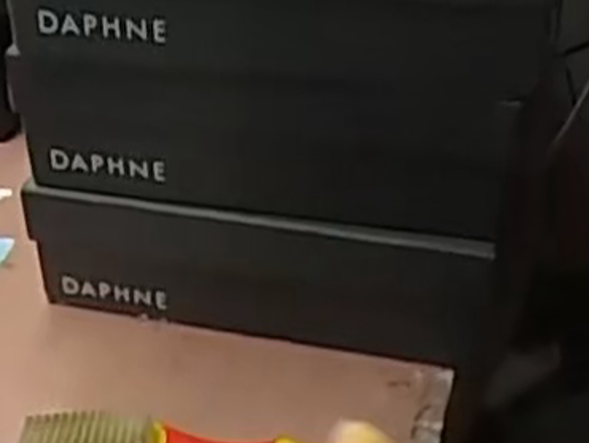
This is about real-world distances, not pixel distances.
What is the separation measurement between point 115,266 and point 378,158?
201 mm

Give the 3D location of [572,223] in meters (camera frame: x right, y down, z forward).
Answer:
(0.252, 0.002, 1.026)

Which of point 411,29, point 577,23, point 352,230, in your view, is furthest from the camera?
point 577,23

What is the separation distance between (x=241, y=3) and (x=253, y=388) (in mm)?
247

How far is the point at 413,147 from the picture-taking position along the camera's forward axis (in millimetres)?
611

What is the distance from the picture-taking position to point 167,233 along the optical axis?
699 millimetres

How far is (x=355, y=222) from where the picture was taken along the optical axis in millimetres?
666

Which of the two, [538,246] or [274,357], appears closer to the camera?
[274,357]

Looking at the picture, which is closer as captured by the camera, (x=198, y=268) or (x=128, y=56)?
(x=128, y=56)

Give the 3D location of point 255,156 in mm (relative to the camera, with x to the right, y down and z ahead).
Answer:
(-22, -37, 649)

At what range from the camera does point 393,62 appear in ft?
1.95

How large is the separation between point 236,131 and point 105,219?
0.11m

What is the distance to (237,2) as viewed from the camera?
0.59 metres

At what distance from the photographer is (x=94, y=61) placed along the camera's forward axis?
63.3cm

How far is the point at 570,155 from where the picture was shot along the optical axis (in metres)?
0.99

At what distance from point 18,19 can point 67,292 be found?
0.659 ft

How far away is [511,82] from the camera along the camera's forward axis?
600 millimetres

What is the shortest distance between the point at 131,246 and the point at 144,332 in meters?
0.07

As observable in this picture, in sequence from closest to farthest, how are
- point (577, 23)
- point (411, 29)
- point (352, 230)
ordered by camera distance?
point (411, 29), point (352, 230), point (577, 23)

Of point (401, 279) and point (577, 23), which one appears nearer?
point (401, 279)

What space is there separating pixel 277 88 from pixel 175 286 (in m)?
0.16

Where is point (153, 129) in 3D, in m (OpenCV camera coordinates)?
(-0.081, -0.053, 0.660)

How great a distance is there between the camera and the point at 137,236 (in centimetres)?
70.7
